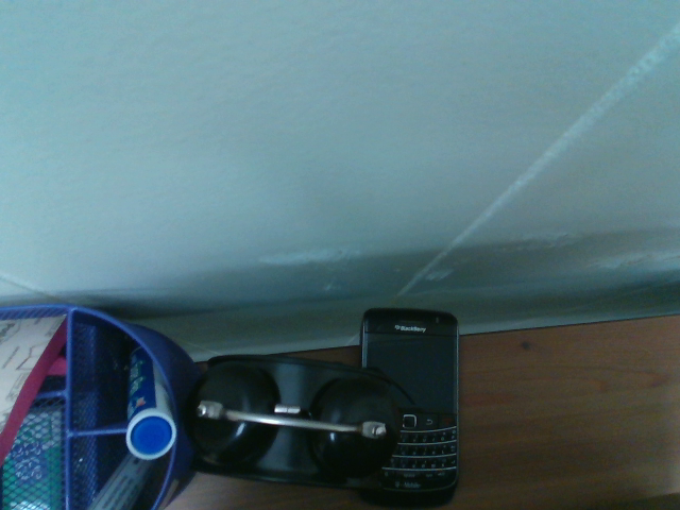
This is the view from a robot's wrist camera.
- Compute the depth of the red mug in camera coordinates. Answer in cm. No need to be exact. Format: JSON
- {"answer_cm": null}
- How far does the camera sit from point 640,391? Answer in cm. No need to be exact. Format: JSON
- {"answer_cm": 40}
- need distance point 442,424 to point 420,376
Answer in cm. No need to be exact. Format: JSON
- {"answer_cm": 3}
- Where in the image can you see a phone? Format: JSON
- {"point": [409, 398]}
